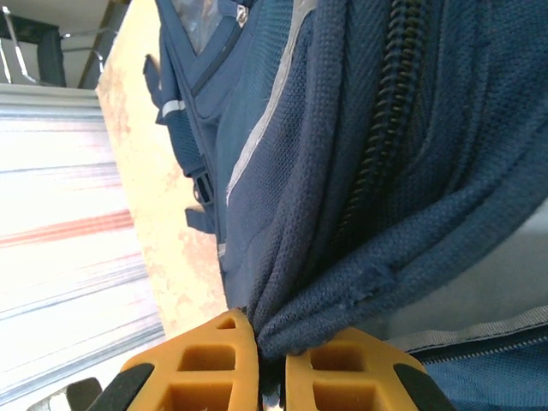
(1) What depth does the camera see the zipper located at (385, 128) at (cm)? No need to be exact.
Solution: 7 cm.
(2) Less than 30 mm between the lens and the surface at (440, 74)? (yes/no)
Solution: No.
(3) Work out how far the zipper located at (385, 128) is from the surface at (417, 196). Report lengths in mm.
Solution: 16 mm.
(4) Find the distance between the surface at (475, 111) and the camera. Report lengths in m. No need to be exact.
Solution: 0.07 m.
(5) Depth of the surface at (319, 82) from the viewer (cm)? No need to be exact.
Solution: 6 cm.
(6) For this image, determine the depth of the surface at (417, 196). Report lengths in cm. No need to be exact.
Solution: 7 cm.
